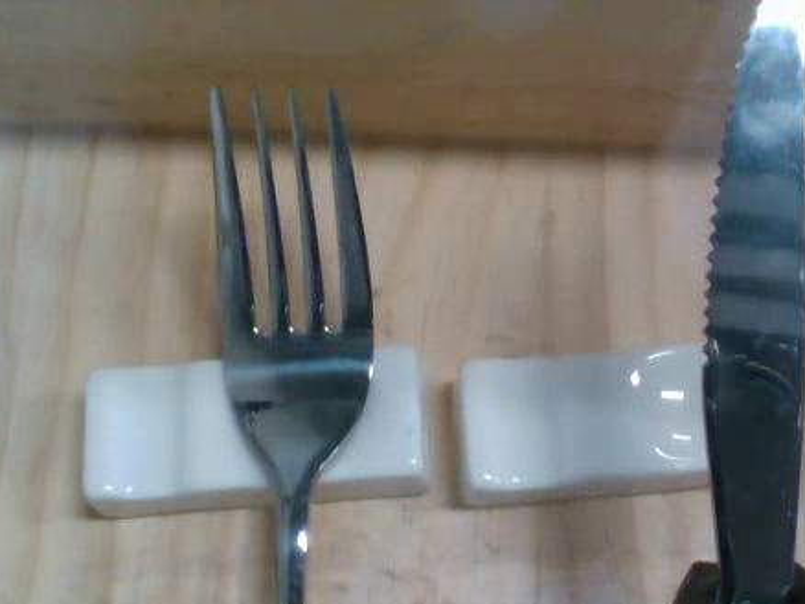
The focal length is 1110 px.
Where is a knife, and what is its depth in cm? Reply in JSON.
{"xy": [754, 368], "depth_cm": 16.8}
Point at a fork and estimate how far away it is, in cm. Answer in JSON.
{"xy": [296, 386], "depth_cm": 24.5}
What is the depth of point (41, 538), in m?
0.255
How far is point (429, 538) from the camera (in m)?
0.259
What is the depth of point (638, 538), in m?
0.261
